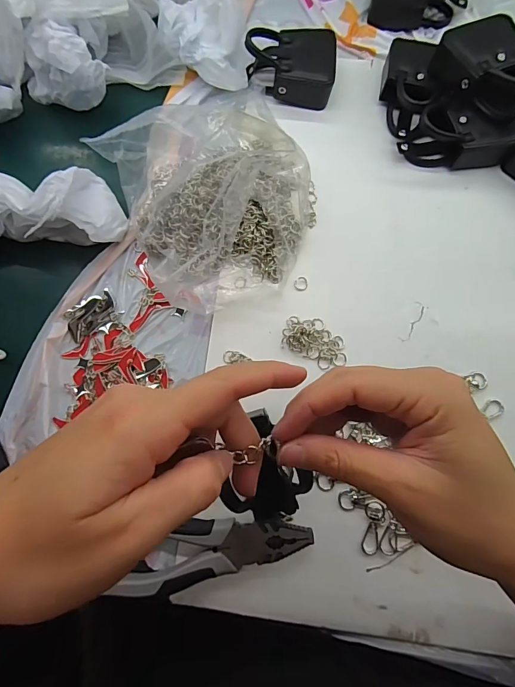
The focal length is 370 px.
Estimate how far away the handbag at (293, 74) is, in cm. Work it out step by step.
Edge pixels: (246, 69), (336, 69)
Real size ≈ 9.9 cm
Size in the image = 336 − 246 = 90 px
Distance = focal length × real size / size in the image = 370 × 9.9 / 90 = 40.7 cm
